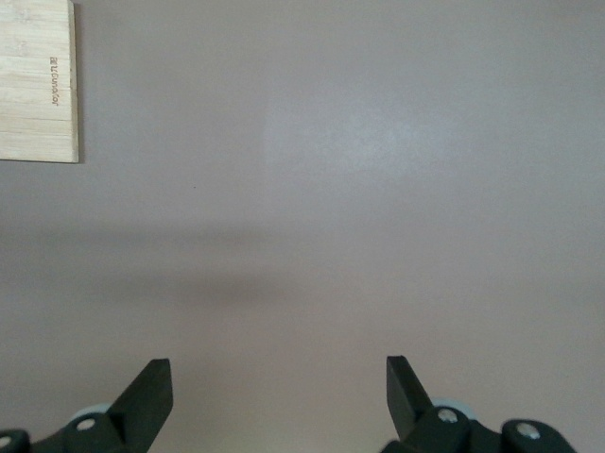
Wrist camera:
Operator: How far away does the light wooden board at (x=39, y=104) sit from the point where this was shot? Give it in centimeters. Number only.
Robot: 55.6
